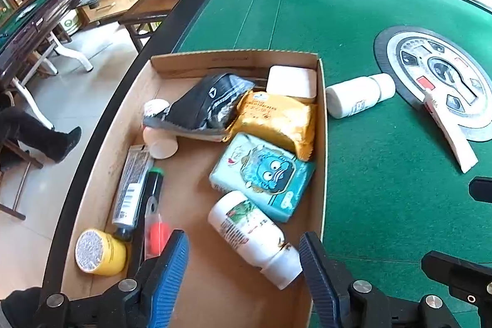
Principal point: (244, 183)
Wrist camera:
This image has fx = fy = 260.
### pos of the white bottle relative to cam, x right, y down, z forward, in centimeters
(0.7, 3.7, 17.6)

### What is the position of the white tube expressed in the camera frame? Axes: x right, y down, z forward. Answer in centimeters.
(22.1, -4.6, 20.3)

